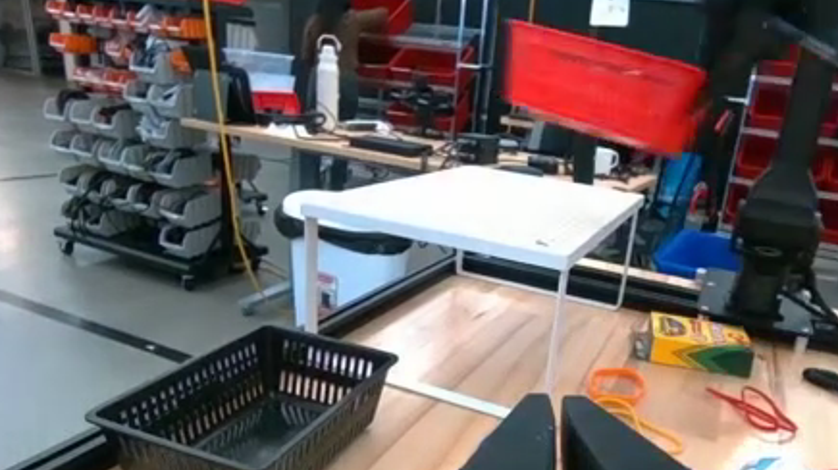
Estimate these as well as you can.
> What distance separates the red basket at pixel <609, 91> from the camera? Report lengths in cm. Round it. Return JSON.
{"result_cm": 47}
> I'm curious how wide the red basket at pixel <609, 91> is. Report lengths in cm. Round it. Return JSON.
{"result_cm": 6}
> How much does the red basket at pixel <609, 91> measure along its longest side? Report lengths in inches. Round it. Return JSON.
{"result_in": 6}
